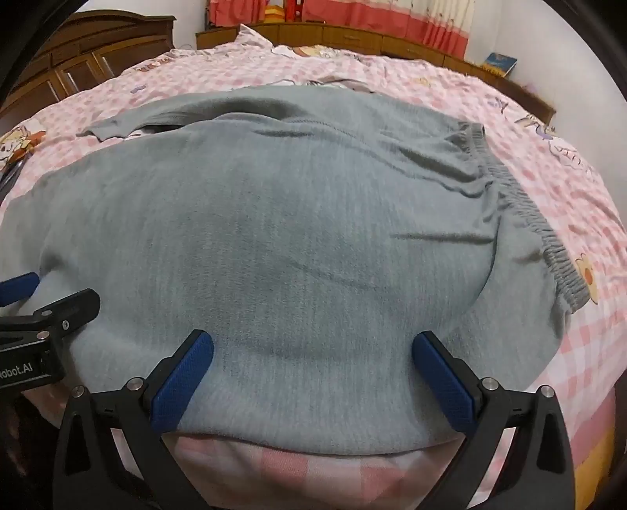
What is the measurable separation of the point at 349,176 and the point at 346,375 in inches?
3.79

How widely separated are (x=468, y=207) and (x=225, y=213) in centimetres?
16.1

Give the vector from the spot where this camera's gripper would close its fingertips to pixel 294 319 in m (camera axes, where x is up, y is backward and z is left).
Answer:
(0.014, 0.035, 0.009)

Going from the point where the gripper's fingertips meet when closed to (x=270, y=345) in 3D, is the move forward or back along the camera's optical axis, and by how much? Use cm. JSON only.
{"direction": "back", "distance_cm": 3.7}

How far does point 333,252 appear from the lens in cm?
10.5

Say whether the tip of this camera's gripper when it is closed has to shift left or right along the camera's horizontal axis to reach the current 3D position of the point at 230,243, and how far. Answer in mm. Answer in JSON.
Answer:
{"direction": "left", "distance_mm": 39}

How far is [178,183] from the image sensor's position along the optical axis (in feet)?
0.365

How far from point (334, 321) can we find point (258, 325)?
3.1cm

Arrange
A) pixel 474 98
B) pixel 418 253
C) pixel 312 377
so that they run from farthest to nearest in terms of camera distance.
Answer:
pixel 474 98 > pixel 418 253 > pixel 312 377

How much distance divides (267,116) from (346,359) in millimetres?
163

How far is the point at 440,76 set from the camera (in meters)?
0.515

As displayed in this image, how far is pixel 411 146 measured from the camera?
18.3cm

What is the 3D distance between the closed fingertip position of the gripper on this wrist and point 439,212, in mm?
102

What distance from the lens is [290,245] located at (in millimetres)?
104

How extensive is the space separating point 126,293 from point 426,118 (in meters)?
0.350

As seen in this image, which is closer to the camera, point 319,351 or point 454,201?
point 319,351

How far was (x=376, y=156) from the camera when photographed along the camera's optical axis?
0.148 metres

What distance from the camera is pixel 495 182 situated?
0.158 meters

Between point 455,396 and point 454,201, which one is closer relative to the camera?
point 455,396

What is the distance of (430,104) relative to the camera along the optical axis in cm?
28.6

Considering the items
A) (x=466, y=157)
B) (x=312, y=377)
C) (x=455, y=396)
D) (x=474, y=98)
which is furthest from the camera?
(x=474, y=98)

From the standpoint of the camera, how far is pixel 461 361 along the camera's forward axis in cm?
7.2

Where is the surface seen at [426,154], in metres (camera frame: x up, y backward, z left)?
(0.096, -0.180, -0.098)

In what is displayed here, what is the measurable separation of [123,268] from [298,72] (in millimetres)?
456

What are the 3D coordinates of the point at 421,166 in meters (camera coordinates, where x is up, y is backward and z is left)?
(0.081, -0.174, -0.089)

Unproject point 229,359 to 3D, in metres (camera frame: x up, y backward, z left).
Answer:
(-0.040, -0.091, 0.036)

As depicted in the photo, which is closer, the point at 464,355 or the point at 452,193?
the point at 464,355
